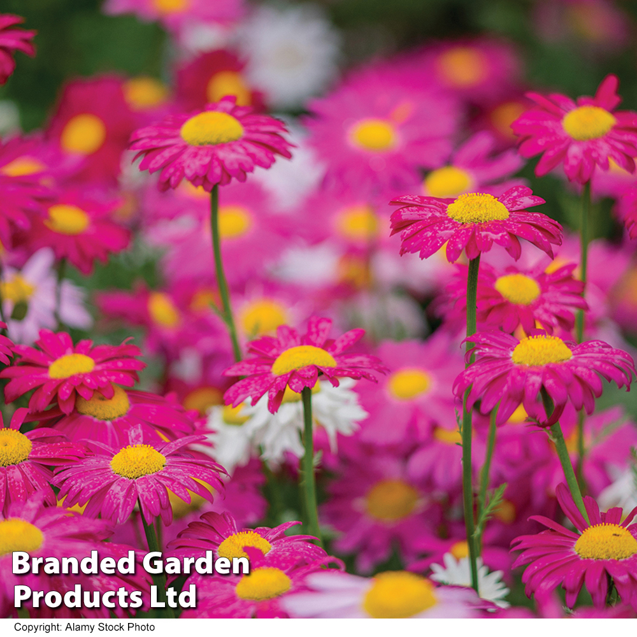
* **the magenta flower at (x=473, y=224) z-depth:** 17.1 inches
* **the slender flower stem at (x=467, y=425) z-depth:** 17.5 inches
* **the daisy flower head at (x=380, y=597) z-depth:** 15.5 inches
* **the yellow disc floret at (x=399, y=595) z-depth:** 15.5 inches
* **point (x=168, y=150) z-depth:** 19.5 inches
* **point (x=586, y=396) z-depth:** 16.6 inches
